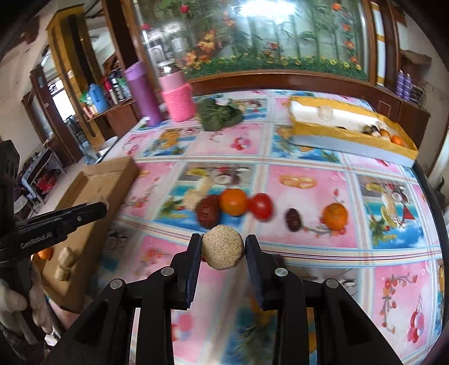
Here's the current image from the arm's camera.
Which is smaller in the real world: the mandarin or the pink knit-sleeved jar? The mandarin
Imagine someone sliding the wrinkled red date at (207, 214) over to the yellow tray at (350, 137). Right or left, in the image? Right
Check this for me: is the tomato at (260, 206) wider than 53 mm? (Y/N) N
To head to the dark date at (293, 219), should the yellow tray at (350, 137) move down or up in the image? Down
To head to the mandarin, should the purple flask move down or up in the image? Down
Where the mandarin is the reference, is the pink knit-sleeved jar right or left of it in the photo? Left
